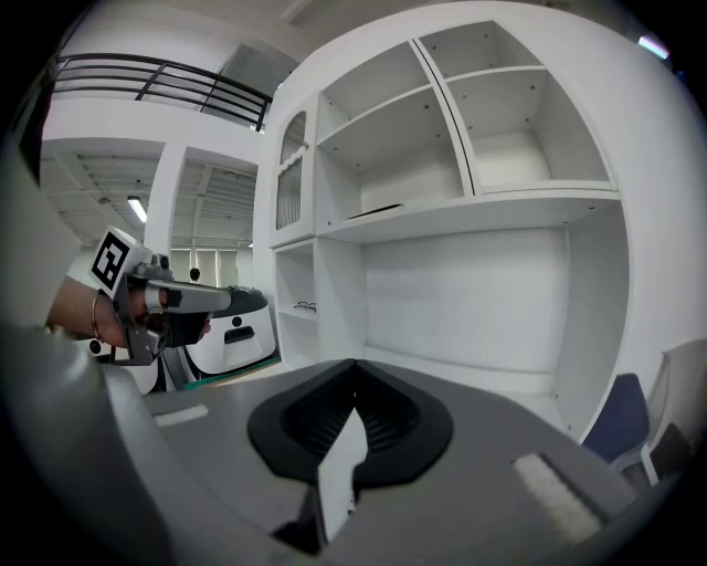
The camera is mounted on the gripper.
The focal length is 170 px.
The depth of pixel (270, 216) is 634 mm.
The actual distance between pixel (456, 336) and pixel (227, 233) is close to 6096 mm.
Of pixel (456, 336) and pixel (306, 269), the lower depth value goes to pixel (456, 336).
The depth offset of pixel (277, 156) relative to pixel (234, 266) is -4854 mm.
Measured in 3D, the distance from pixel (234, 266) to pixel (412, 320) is 6878 mm.
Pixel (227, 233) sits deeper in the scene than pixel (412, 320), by 3806 mm.
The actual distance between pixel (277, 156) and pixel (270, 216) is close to 283 mm.
